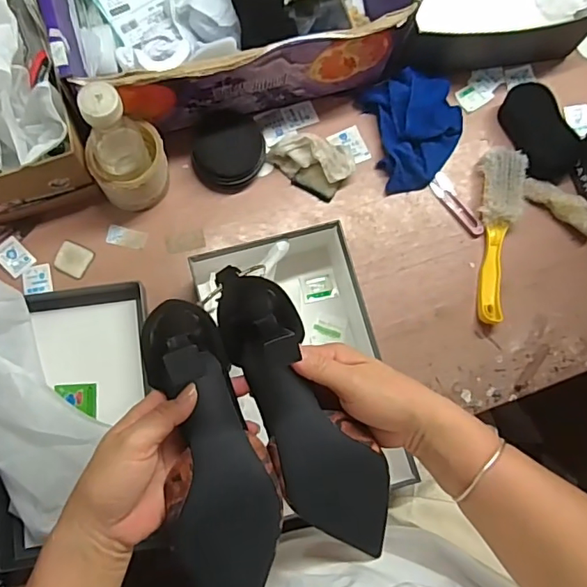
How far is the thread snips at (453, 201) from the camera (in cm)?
68.8
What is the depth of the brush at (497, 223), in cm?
67.1
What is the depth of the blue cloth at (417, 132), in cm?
68.3
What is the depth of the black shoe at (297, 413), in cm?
41.0
